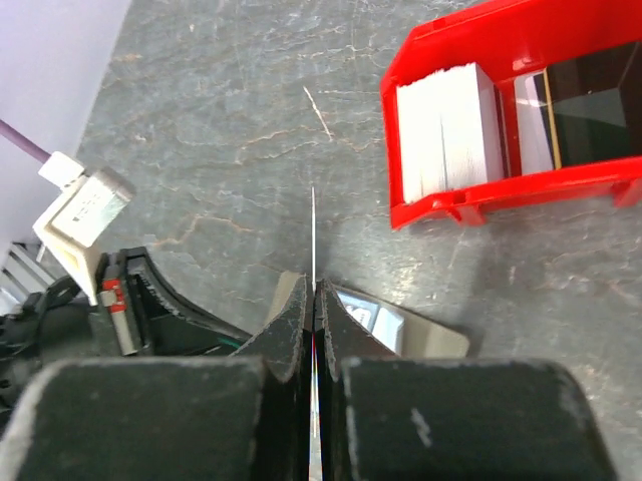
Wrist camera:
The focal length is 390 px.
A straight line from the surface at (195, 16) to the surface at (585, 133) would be 17.4 inches long.
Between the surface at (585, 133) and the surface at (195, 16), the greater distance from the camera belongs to the surface at (195, 16).
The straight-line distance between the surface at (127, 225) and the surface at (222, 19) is 10.7 inches.
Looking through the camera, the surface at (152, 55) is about 19.9 inches away.
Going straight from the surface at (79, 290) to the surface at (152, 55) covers 15.0 inches.
